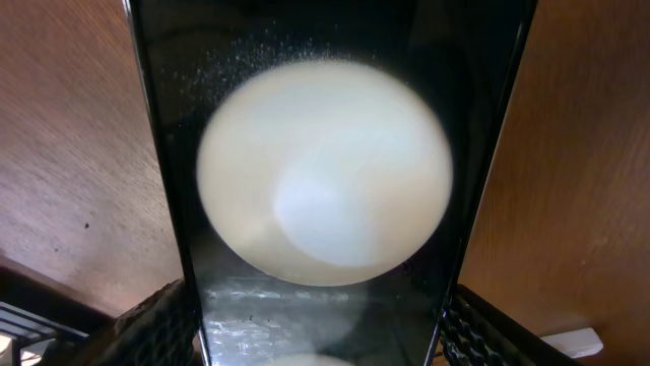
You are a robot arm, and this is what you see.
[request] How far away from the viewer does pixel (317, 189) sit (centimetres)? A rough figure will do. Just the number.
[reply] 7
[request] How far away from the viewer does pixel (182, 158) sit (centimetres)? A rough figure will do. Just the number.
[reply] 7
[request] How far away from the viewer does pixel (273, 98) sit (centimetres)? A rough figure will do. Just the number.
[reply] 6
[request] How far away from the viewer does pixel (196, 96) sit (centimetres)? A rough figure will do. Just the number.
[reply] 6
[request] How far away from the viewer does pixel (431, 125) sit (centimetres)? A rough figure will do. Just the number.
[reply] 7
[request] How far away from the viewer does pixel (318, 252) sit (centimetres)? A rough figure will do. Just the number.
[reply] 8
